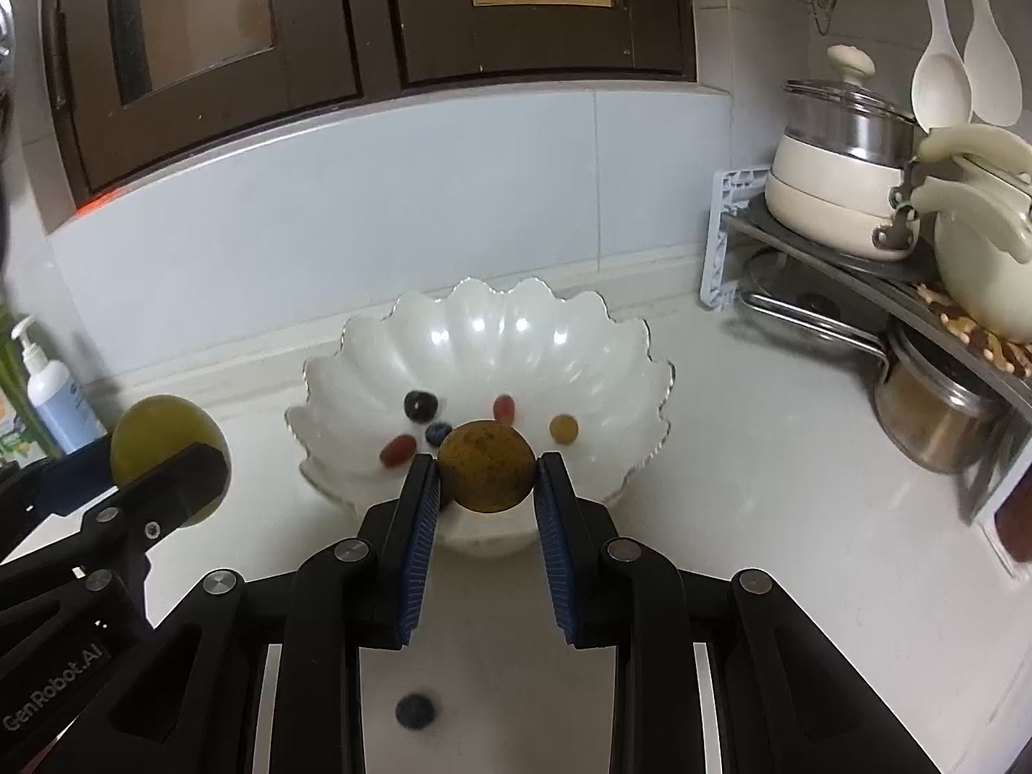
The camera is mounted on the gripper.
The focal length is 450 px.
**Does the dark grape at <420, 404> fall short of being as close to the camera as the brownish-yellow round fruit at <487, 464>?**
yes

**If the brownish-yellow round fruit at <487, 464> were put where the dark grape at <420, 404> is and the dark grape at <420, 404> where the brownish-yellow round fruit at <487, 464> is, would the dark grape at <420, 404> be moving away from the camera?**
no

